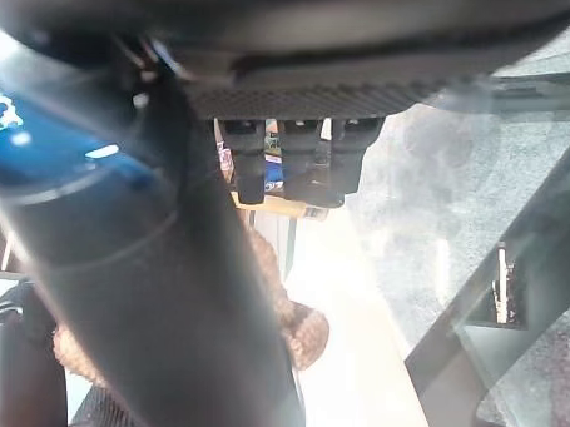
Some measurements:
Which has the lower depth value, pixel 93,356 or pixel 523,425? Answer: Pixel 93,356
Please report the distance between the lens and pixel 365,104. Give it in inches. Answer: Approx. 2.9 in
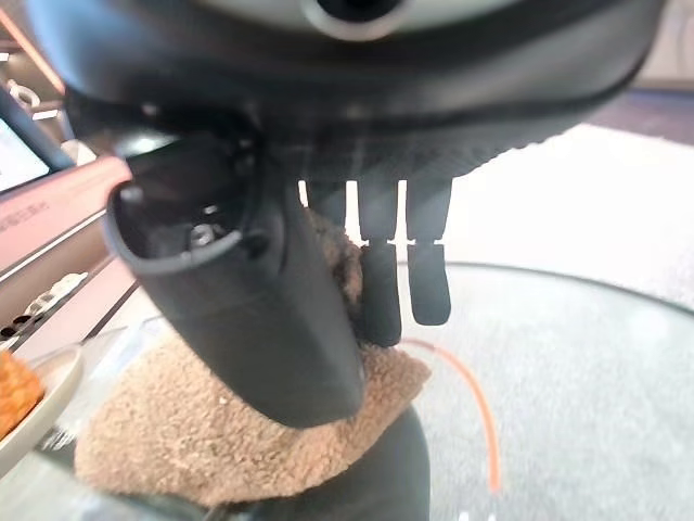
Which has the lower depth value, pixel 384,424 or pixel 279,399? Answer: Pixel 279,399
Please report the distance between the lens and pixel 357,422. Give it in inches. Answer: Approx. 4.6 in
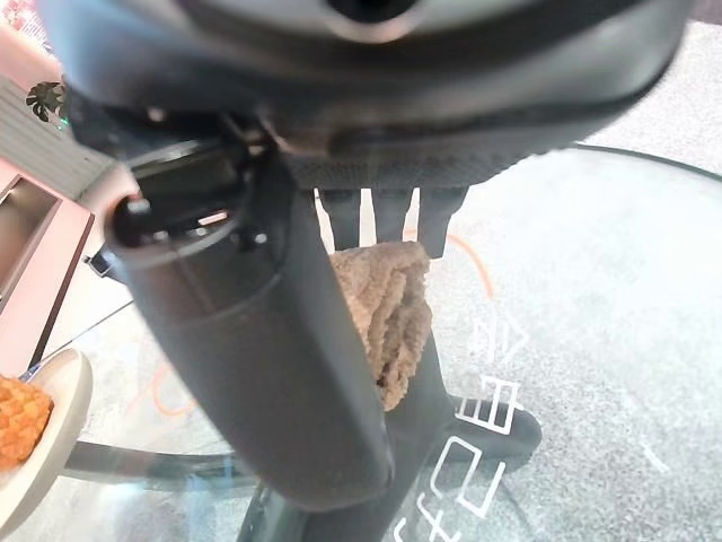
Which has the lower depth value, pixel 267,248 or pixel 494,268? Answer: Pixel 267,248
Please report the distance between the lens and pixel 130,391. Give it in inches. Answer: Approx. 39.8 in
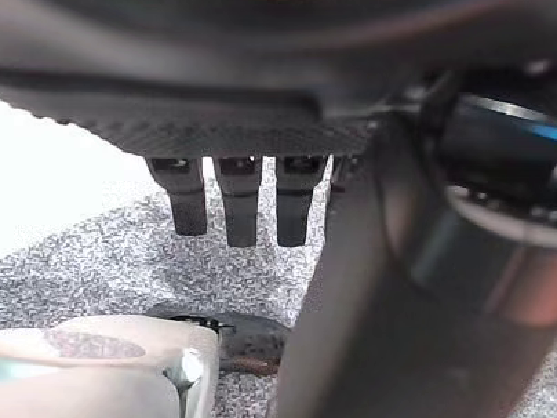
Which has the lower depth value, pixel 170,397 or pixel 535,134? Answer: Pixel 535,134
Please report the distance between the lens and pixel 410,43. Give it in inches. Answer: Approx. 2.1 in
